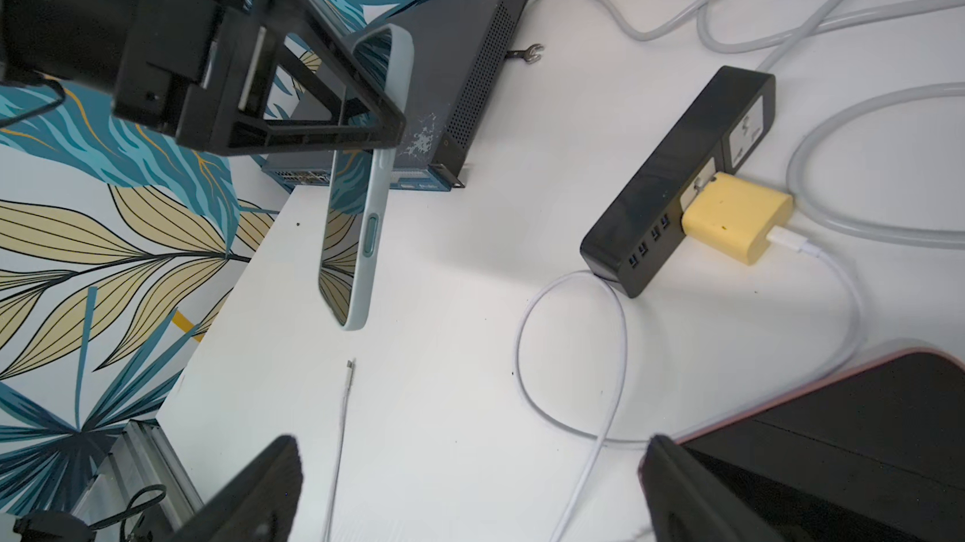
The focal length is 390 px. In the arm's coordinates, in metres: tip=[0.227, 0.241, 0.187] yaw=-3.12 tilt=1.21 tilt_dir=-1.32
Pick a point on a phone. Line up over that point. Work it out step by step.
Phone: at (361, 171)
Going straight down, the gripper lands at: (642, 519)
Error right in the image ≈ -0.069 m
Error up in the image ≈ 0.134 m
Image right, in the arm's axes = (cos(yaw), sin(yaw)) = (cos(-3.12), sin(-3.12)) = (-1.000, -0.022)
Image up, in the arm's axes = (-sin(yaw), cos(yaw)) = (0.022, -1.000)
Move = error right × image right + error up × image up = -0.069 × (-1.000, -0.022) + 0.134 × (0.022, -1.000) = (0.072, -0.132) m
New position = tip + move = (0.227, 0.241) + (0.072, -0.132) = (0.299, 0.109) m
Distance to move = √(0.072² + (-0.132)²) = 0.150 m
Lined up to begin with (within 0.02 m)? 0.150 ≥ 0.02, so no
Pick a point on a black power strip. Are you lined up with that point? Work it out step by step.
Black power strip: at (634, 237)
Going straight down, the gripper lands at: (642, 519)
Error right in the image ≈ 0.042 m (as if seen from straight overhead; perspective puts the point's pixel left of the landing spot)
Error up in the image ≈ 0.130 m
Image right, in the arm's axes = (cos(yaw), sin(yaw)) = (cos(-3.12), sin(-3.12)) = (-1.000, -0.022)
Image up, in the arm's axes = (-sin(yaw), cos(yaw)) = (0.022, -1.000)
Move = error right × image right + error up × image up = 0.042 × (-1.000, -0.022) + 0.130 × (0.022, -1.000) = (-0.039, -0.131) m
New position = tip + move = (0.227, 0.241) + (-0.039, -0.131) = (0.188, 0.110) m
Distance to move = √((-0.039)² + (-0.131)²) = 0.137 m
Lined up (within 0.02 m)? 0.137 ≥ 0.02, so no
